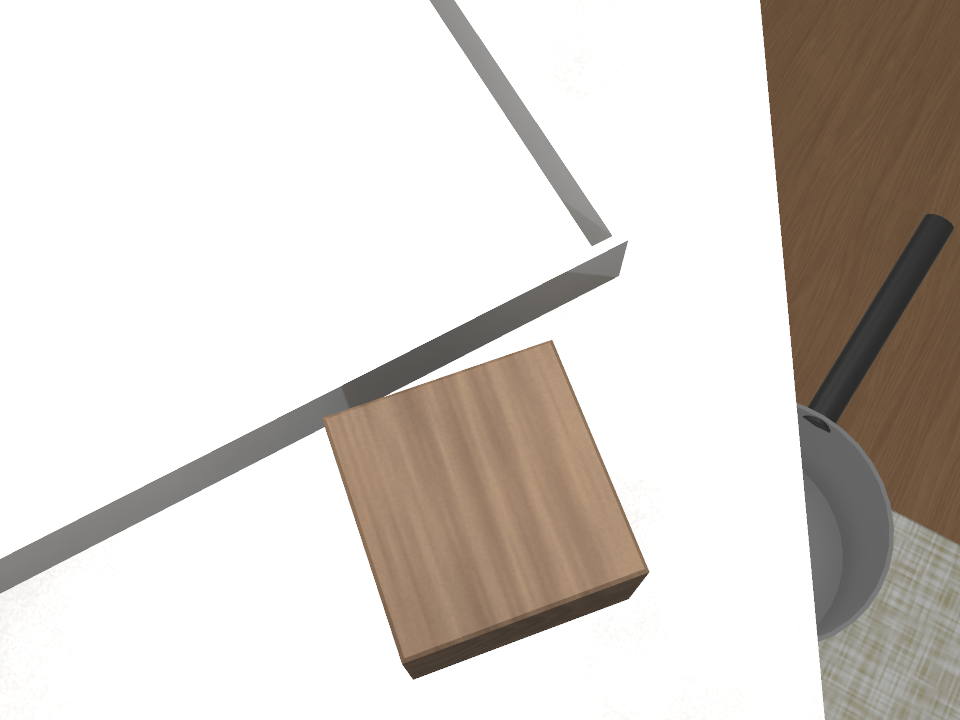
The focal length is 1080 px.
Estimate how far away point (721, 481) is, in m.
0.260
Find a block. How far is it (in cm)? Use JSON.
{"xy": [484, 508], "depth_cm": 22.1}
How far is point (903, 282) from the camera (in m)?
0.753
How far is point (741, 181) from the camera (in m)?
0.290
